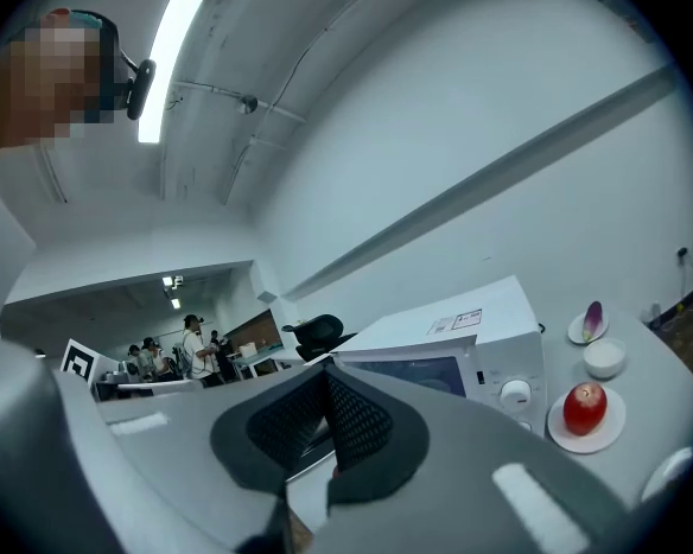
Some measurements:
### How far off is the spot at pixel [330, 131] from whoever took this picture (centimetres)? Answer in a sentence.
Along the camera's viewing axis, the spot at pixel [330, 131] is 144.7 cm out.

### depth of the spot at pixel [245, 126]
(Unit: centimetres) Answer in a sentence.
From where the picture was taken, the spot at pixel [245, 126] is about 152.2 cm away.

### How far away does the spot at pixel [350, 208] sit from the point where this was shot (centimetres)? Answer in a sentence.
In camera coordinates, the spot at pixel [350, 208] has a depth of 149.8 cm.

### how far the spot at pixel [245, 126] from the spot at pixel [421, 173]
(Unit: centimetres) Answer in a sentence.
The spot at pixel [245, 126] and the spot at pixel [421, 173] sit about 202.0 cm from each other.

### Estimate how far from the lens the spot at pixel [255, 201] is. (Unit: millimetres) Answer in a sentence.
Relative to the camera, the spot at pixel [255, 201] sits at a depth of 2511 mm.

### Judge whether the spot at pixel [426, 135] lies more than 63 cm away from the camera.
Yes

